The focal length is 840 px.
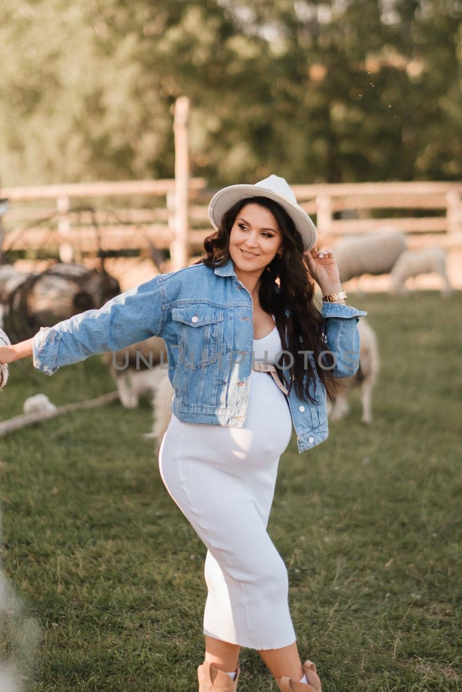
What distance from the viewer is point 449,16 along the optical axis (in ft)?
68.1

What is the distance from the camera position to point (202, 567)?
3.78 meters

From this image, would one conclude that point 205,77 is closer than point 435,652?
No

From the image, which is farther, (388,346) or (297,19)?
(297,19)

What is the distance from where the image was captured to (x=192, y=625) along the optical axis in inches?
127

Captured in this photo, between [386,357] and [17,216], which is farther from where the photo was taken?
[17,216]

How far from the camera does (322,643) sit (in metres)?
3.15

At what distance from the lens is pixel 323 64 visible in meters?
21.3

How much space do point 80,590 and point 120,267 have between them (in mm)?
6365

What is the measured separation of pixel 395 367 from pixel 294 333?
5693mm

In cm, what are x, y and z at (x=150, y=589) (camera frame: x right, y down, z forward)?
(-34, 103, 352)

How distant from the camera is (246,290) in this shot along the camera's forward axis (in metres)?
2.52

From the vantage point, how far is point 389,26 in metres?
21.2

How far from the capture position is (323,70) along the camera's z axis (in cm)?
2137

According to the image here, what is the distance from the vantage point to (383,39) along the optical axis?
21207 millimetres

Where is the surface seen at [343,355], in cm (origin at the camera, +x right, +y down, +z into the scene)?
(35, 3, 259)

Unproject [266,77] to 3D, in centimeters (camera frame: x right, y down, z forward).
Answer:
(87, -660, 2073)

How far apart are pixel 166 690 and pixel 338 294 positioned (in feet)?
4.68

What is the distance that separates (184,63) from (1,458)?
1659 cm

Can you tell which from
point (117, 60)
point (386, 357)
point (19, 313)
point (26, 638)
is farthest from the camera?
point (117, 60)

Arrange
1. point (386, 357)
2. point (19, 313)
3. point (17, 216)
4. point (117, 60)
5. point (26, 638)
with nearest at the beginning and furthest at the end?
point (26, 638) < point (19, 313) < point (386, 357) < point (17, 216) < point (117, 60)

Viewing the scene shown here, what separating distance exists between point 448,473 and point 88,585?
2541 millimetres

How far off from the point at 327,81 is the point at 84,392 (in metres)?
16.5
